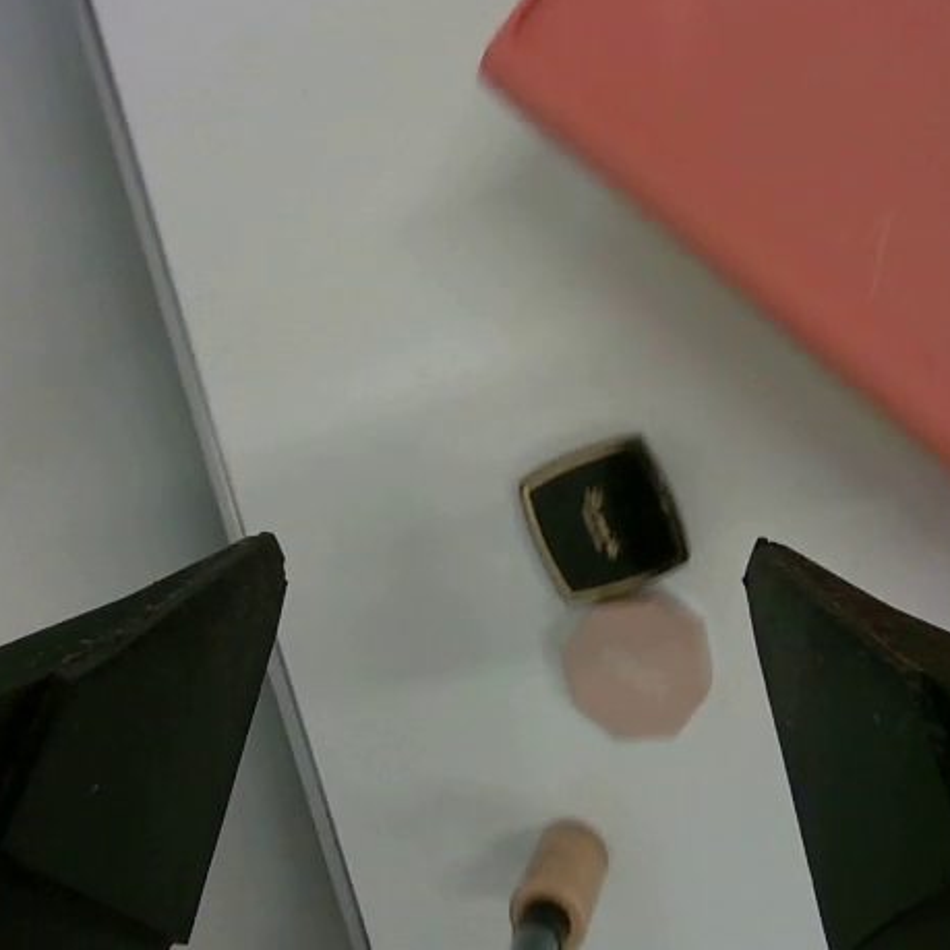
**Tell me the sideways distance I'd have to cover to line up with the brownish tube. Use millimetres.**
15 millimeters right

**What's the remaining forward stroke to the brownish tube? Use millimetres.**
12 millimeters

